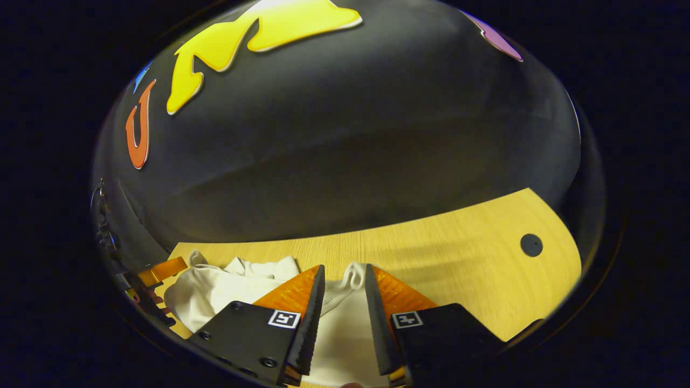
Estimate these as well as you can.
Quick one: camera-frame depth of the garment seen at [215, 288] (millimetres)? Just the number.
214

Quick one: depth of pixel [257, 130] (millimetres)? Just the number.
206

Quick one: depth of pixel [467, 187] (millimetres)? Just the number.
253

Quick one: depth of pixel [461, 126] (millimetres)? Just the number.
190

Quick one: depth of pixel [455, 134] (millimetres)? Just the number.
200

